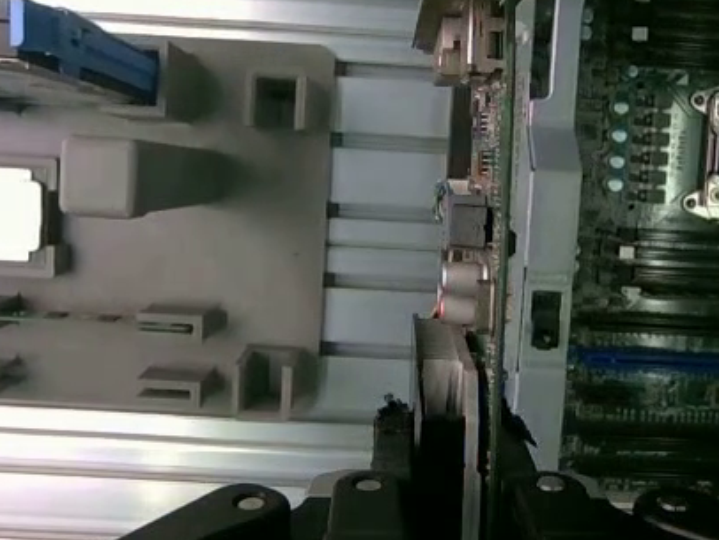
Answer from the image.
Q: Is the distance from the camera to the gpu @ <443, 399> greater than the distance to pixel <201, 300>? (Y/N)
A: N.
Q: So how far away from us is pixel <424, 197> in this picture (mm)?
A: About 391 millimeters.
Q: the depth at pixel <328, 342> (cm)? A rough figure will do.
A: About 40 centimeters.
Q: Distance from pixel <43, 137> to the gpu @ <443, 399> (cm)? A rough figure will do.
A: About 33 centimeters.
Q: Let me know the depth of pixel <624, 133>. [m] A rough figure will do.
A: About 0.36 meters.
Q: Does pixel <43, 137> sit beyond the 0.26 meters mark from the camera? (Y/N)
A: Y.
